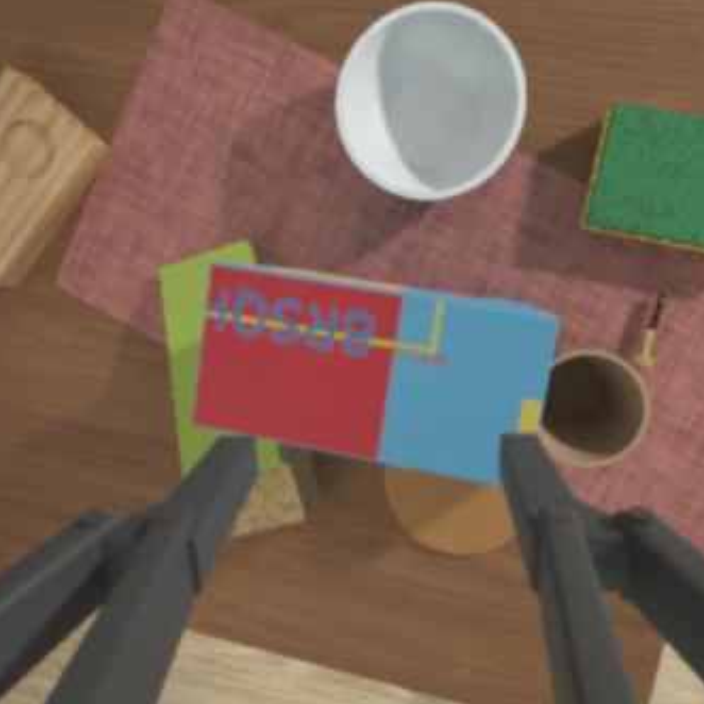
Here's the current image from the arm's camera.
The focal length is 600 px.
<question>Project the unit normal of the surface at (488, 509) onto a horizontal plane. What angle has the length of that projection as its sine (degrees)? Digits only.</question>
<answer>0</answer>
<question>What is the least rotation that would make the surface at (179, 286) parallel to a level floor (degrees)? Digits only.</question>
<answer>20</answer>
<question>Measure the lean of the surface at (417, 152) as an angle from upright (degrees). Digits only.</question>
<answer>88</answer>
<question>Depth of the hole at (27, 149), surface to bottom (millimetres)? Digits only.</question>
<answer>4</answer>
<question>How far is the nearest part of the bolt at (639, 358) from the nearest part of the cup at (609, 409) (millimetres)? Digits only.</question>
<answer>15</answer>
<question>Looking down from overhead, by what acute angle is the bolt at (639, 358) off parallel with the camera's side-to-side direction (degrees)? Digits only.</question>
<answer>75</answer>
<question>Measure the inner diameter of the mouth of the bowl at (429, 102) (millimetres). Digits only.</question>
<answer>91</answer>
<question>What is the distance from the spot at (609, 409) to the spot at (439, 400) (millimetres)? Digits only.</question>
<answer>166</answer>
